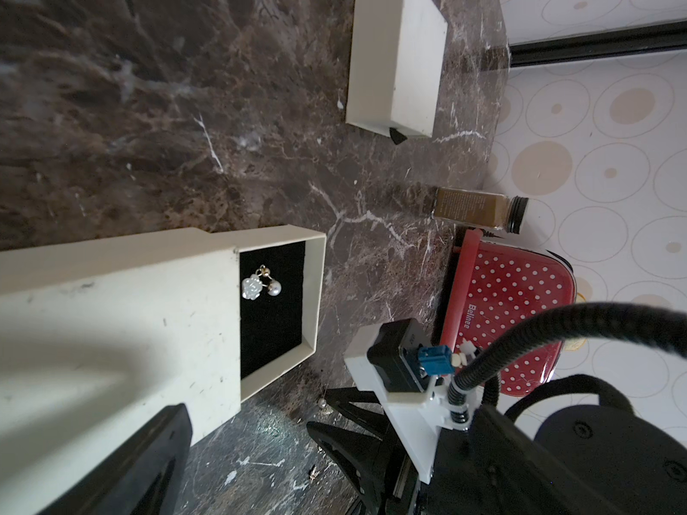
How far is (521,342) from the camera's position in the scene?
0.399 feet

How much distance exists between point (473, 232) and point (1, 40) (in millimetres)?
573

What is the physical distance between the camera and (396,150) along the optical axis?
285 mm

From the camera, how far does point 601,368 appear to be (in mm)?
616

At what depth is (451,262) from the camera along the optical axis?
0.569 m

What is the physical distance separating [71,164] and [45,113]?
1.5cm

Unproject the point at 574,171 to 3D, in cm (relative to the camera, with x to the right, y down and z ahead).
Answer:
(46.9, -16.4, 61.5)

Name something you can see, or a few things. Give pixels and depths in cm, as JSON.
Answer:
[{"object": "cream jewelry box", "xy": [97, 335], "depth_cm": 7.9}]

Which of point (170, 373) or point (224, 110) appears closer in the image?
point (170, 373)

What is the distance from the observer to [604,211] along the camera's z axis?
596 mm

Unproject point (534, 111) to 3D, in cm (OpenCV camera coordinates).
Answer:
(40.9, -29.3, 64.4)

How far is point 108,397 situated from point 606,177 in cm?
79.3

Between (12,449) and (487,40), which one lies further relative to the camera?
(487,40)

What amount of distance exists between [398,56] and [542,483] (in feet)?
0.654

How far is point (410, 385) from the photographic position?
0.552 ft

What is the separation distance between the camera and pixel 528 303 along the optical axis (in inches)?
19.58

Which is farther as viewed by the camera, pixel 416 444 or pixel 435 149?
pixel 435 149

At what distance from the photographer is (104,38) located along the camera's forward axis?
94 mm
